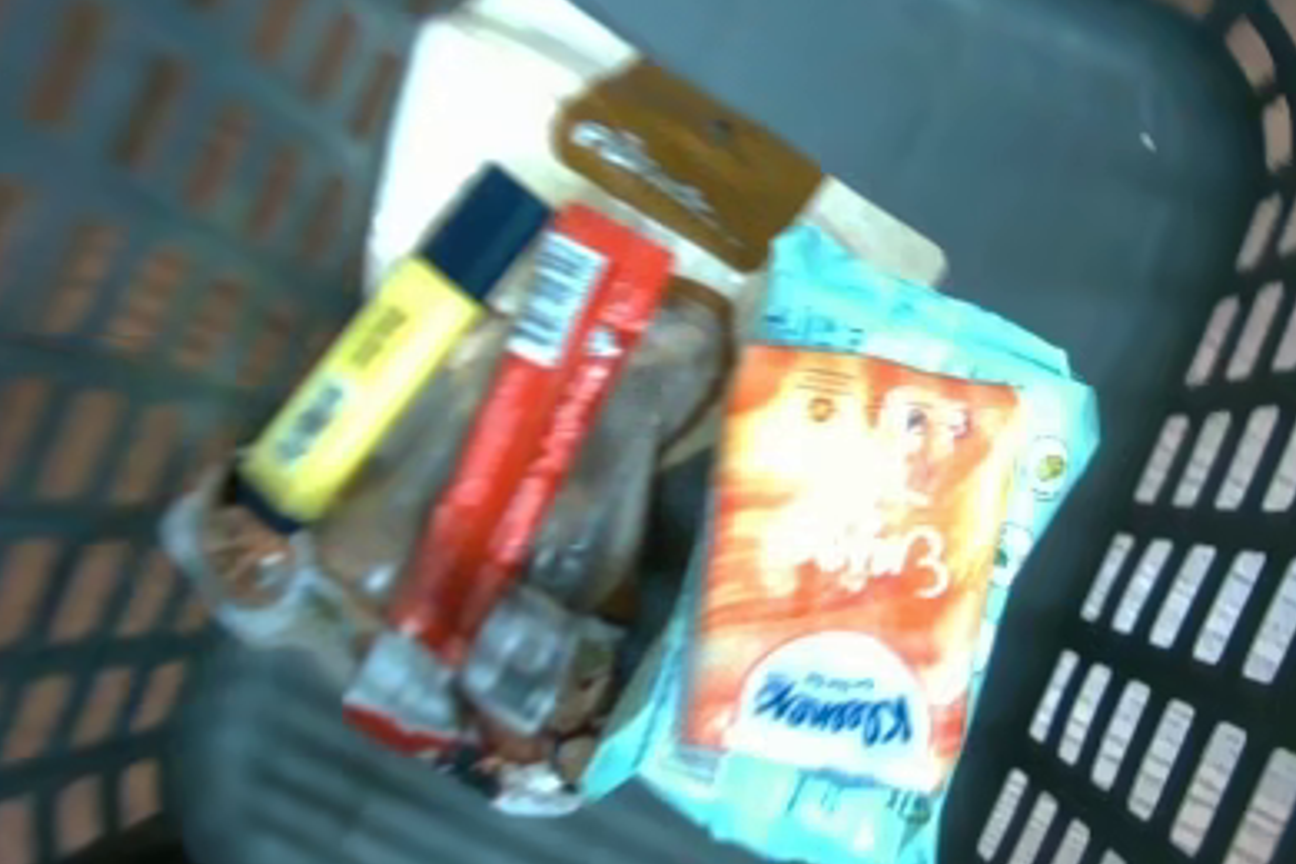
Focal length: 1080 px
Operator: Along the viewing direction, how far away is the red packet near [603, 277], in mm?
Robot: The red packet near [603, 277] sits about 285 millimeters away.
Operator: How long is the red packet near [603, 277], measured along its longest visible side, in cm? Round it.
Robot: I'd put the red packet near [603, 277] at 12 centimeters.
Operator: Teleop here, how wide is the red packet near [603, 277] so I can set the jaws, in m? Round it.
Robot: About 0.03 meters.
